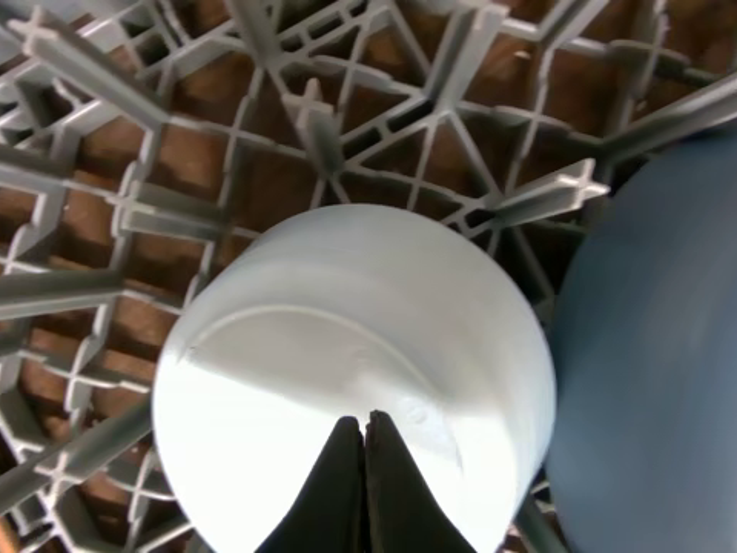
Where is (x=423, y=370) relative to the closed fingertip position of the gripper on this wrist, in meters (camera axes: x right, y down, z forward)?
(0.015, -0.014, 0.014)

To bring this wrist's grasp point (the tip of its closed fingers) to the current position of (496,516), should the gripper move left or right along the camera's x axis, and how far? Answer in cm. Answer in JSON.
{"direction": "right", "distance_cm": 3.4}

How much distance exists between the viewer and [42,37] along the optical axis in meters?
0.135

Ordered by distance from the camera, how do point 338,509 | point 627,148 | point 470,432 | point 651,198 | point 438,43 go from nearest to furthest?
1. point 338,509
2. point 470,432
3. point 651,198
4. point 627,148
5. point 438,43

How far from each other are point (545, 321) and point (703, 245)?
0.258 ft

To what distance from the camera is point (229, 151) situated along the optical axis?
0.210 m

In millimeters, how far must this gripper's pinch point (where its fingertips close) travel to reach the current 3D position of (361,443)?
9

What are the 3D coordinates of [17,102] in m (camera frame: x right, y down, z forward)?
(-0.154, -0.076, 0.211)

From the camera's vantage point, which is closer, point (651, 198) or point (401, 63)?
point (651, 198)

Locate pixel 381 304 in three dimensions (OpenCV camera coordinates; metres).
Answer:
(0.003, 0.006, 0.112)

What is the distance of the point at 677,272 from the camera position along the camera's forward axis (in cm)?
13.5

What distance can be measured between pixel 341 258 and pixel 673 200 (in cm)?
10.0

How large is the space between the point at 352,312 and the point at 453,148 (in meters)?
0.134

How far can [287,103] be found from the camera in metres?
0.206

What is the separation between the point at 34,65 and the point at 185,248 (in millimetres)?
99

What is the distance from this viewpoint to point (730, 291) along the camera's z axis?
0.419 ft

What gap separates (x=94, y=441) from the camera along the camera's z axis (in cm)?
14.6

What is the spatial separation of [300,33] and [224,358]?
15.8 centimetres

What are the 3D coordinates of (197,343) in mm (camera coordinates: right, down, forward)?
(-41, 16, 119)

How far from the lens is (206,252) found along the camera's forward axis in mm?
215

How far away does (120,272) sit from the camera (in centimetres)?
22.2

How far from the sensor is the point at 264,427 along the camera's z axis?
0.117 m

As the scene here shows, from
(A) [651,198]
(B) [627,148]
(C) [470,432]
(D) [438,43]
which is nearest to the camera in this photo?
(C) [470,432]

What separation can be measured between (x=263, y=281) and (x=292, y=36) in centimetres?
14.3

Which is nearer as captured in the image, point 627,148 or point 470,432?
point 470,432

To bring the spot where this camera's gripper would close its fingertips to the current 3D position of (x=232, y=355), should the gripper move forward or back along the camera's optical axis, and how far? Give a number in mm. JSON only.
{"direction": "forward", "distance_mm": 21}

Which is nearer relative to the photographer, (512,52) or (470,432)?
(470,432)
